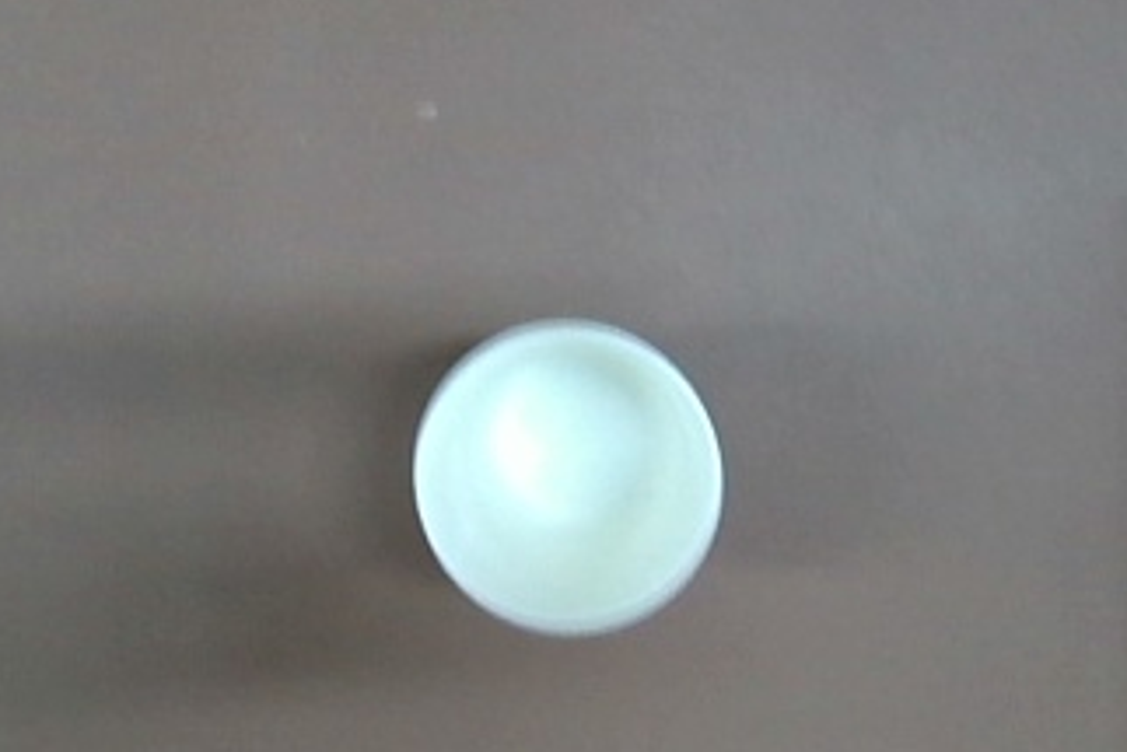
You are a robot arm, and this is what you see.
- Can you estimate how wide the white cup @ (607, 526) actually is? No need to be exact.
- 8 centimetres
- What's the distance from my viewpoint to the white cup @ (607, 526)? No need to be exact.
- 37 centimetres
